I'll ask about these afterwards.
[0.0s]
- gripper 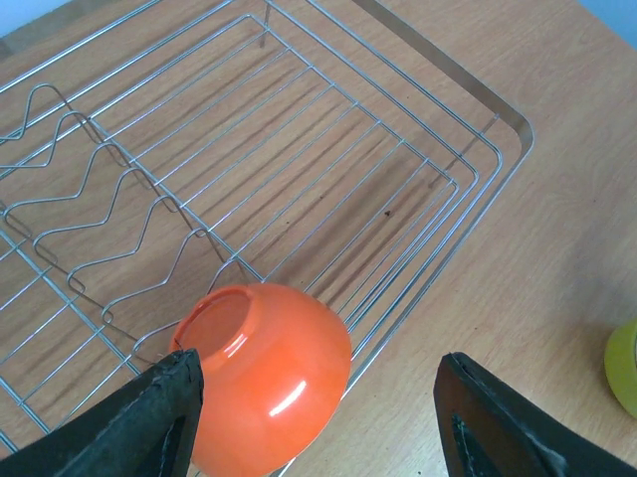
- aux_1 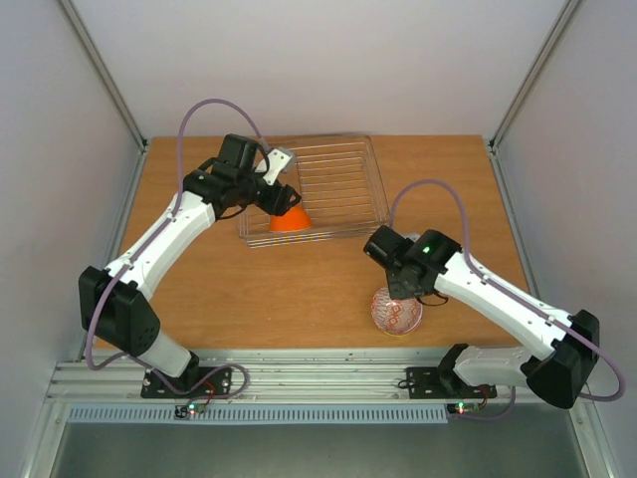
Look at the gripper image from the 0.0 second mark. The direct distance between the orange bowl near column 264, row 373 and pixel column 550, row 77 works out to 49 cm.
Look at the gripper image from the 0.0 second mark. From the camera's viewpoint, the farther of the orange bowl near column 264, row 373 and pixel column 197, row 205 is pixel column 197, row 205.
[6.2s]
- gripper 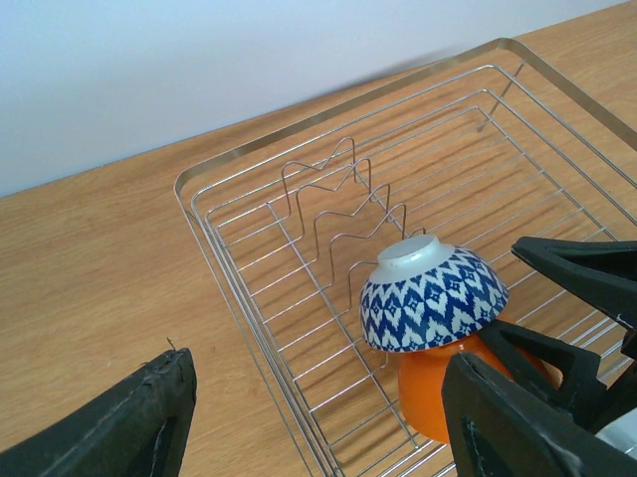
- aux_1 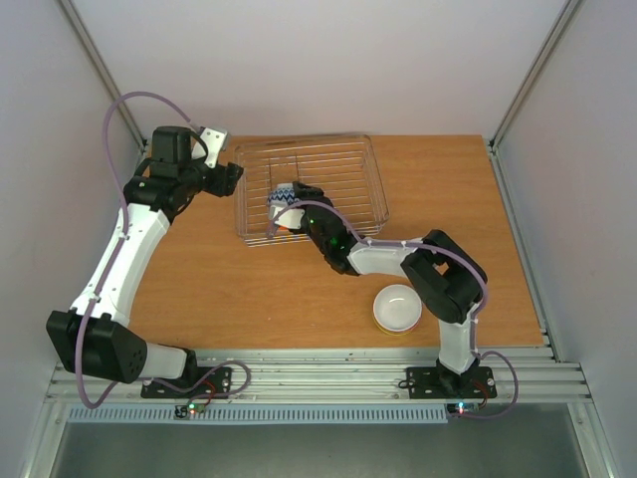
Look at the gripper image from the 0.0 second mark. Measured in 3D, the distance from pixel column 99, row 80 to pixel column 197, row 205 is 16 cm.
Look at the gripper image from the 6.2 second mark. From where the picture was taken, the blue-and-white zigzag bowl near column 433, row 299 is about 27 cm away.
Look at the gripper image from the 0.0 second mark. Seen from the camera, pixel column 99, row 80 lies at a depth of 37 cm.
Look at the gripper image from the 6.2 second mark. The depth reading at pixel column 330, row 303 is 40 cm.
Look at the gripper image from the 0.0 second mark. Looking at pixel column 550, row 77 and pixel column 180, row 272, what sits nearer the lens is pixel column 180, row 272.
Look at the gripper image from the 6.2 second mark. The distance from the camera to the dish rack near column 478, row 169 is 48 cm.
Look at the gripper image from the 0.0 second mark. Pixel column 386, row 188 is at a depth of 38 cm.
